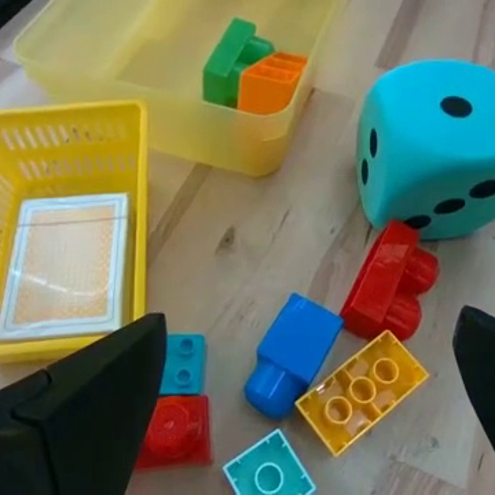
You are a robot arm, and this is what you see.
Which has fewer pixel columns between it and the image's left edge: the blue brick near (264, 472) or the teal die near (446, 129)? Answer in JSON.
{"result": "the blue brick"}
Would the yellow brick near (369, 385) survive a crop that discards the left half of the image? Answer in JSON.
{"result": "yes"}
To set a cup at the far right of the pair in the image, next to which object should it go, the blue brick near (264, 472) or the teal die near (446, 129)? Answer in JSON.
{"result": "the teal die"}
